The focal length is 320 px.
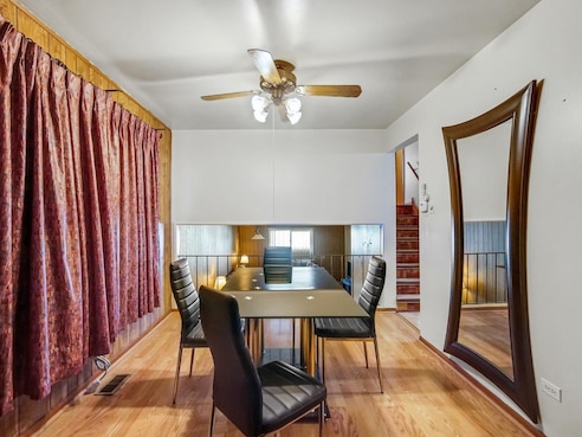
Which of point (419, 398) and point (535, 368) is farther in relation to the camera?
point (419, 398)

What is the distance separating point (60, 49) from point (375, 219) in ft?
12.5

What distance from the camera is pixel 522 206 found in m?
1.98

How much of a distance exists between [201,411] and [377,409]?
3.95 ft

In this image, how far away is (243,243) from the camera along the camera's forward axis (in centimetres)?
907

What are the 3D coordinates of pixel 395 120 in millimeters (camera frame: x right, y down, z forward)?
(1312, -1241, 4079)

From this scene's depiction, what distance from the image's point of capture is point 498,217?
2.20 meters

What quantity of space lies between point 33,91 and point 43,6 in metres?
0.52

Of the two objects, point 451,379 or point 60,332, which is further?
point 451,379

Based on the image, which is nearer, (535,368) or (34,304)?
(34,304)

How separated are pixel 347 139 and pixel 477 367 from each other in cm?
309

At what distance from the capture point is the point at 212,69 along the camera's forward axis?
100 inches

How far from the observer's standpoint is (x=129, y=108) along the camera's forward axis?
10.0 feet

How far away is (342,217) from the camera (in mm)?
4449

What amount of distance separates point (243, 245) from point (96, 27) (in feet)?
24.1

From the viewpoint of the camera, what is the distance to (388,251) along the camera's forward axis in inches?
176

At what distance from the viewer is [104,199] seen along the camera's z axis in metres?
2.27

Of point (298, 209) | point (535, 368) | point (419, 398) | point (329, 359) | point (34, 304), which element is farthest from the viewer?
point (298, 209)

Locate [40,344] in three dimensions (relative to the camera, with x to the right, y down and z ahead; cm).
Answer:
(-132, 66, 159)

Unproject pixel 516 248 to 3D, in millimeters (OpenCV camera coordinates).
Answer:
(1372, 182, 2004)

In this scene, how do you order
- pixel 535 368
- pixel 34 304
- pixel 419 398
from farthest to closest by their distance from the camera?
pixel 419 398 → pixel 535 368 → pixel 34 304

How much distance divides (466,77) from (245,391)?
2740 mm

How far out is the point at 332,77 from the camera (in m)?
2.74
